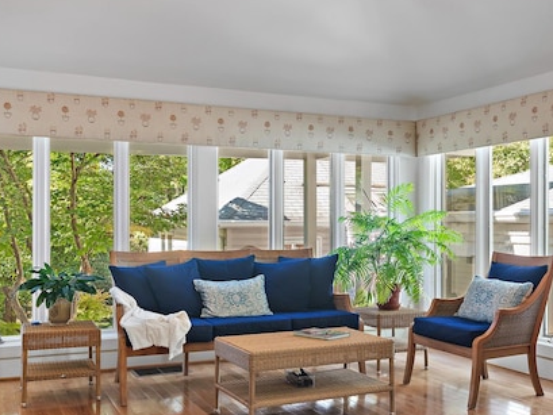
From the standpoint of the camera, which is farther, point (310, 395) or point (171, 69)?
point (171, 69)

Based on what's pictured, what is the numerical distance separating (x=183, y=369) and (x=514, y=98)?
348cm

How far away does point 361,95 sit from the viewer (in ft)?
20.7

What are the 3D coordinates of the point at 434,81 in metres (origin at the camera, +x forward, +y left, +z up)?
(5.78, -1.36, 1.08)

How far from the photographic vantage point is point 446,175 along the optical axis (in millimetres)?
6539

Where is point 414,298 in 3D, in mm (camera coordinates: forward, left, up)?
(5880, -1213, -797)

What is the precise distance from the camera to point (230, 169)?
241 inches

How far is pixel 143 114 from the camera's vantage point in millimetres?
5611

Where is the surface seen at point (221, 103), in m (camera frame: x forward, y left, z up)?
(5.96, 0.49, 0.92)

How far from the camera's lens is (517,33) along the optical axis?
14.5ft

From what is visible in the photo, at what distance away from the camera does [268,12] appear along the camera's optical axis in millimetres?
4186

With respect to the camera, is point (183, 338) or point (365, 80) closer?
point (183, 338)

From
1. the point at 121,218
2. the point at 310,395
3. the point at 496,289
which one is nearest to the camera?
the point at 310,395

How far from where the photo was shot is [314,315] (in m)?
5.12

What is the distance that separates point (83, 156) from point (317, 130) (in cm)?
214

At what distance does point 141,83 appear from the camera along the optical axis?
565cm

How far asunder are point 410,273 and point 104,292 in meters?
2.61

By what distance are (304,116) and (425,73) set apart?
49.2 inches

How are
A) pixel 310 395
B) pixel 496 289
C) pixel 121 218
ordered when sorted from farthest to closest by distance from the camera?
pixel 121 218 > pixel 496 289 > pixel 310 395

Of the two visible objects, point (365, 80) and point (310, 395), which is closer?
point (310, 395)

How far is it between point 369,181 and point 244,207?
54.8 inches

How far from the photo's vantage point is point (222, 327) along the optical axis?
4686 mm

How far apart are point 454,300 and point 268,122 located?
7.52ft
